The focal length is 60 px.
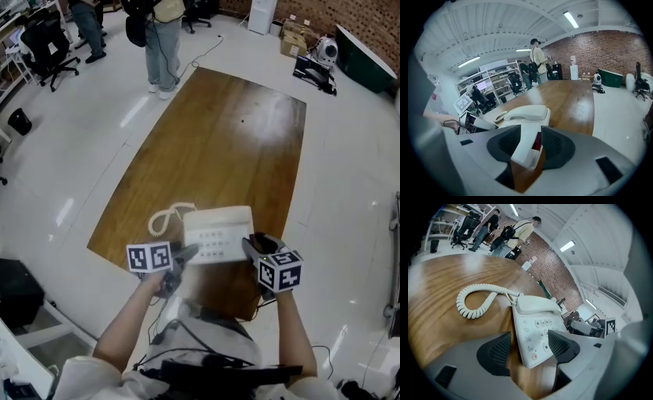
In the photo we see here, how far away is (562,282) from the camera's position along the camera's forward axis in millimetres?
3172

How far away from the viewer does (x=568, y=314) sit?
3798 mm

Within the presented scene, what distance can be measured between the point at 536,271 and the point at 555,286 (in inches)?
58.20

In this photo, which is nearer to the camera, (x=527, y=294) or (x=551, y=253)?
(x=527, y=294)

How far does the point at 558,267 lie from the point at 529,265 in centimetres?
164.2

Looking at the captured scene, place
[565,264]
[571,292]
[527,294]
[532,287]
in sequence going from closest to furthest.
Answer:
[527,294]
[532,287]
[565,264]
[571,292]

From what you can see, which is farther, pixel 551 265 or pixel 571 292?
pixel 571 292

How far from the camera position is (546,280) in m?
3.223

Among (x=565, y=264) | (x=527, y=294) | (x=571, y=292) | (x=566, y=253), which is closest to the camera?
(x=527, y=294)

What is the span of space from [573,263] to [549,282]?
178.8 cm

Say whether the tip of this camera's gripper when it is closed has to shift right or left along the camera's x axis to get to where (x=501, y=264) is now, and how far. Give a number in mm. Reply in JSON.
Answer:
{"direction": "left", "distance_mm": 183}

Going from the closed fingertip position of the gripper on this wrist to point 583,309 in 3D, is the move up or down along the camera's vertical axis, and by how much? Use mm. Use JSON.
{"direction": "down", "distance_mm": 569}

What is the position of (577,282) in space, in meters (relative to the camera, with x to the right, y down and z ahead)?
(3.090, -1.217, 3.011)

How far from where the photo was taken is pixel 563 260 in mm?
2540

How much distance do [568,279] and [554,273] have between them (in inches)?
37.58

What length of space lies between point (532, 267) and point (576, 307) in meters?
4.545

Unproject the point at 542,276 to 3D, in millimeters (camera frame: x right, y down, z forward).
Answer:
(741, -1437, 3128)

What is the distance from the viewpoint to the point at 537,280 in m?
3.276

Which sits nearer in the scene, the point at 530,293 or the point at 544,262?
the point at 530,293

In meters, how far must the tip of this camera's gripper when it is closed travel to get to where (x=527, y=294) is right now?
0.232

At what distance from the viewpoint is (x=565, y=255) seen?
2.347 m

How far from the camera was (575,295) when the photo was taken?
11.449 feet

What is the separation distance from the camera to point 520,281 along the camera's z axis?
1.169ft

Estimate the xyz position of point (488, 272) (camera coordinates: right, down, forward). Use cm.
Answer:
(-15.7, -10.9, 17.5)

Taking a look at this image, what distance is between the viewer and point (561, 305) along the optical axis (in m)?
3.636

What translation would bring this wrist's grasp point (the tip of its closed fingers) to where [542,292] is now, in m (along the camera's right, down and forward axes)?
(0.144, -0.153, 0.557)

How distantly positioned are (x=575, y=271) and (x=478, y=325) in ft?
13.586
